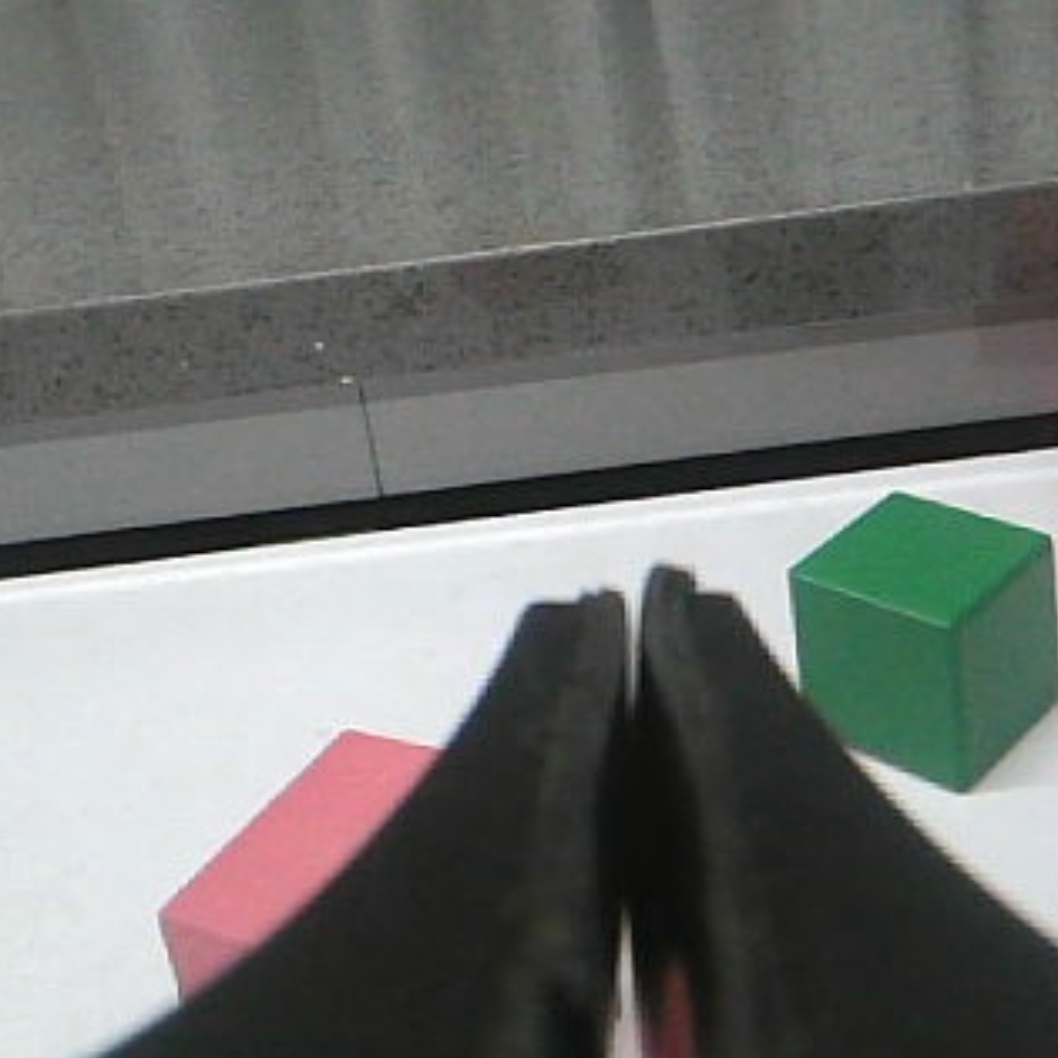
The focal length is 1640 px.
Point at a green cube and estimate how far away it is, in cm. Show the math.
Pixel: (921, 629)
Edges: (919, 497), (932, 779)
Size in the image = √((932 − 919)² + (779 − 497)²) = 282 px
Real size ≈ 7.2 cm
Depth = focal length × real size / size in the image = 1640 × 7.2 / 282 = 41.9 cm
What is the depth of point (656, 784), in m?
0.104
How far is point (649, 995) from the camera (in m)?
0.103
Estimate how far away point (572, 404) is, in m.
0.561
